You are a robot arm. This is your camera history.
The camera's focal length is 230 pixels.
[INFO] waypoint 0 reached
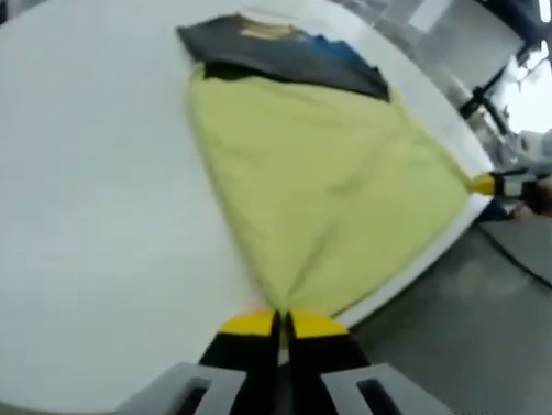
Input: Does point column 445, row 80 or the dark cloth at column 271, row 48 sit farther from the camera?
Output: point column 445, row 80
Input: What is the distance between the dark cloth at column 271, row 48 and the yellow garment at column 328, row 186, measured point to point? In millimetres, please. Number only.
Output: 231
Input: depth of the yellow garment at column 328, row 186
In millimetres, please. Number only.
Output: 191
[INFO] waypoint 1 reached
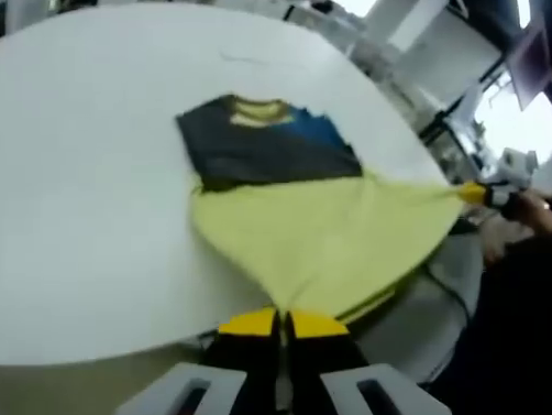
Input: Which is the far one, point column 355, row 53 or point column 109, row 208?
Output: point column 355, row 53
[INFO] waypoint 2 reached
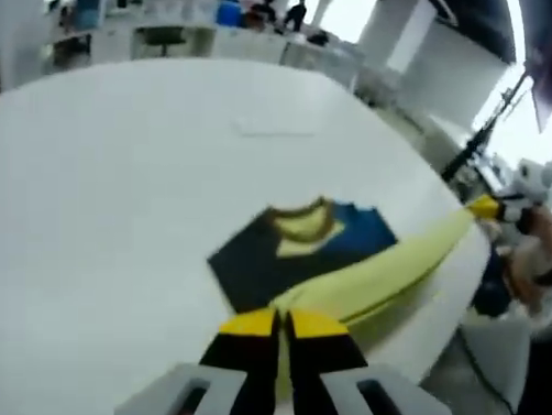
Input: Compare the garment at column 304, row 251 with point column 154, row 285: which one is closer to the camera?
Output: point column 154, row 285
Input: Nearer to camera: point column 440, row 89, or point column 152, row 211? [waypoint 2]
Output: point column 152, row 211
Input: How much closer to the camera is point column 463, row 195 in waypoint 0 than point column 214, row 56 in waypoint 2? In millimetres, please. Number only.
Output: 1581
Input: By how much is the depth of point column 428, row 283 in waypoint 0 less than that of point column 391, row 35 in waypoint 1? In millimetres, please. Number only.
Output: 2721
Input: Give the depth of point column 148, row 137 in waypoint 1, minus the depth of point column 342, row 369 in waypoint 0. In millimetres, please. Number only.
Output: 248
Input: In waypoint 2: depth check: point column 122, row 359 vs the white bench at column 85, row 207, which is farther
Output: white bench at column 85, row 207
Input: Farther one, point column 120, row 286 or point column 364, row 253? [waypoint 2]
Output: point column 364, row 253
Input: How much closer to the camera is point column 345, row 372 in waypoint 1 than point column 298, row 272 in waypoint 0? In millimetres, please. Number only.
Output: 86
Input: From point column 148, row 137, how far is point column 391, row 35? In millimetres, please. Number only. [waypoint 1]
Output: 4500
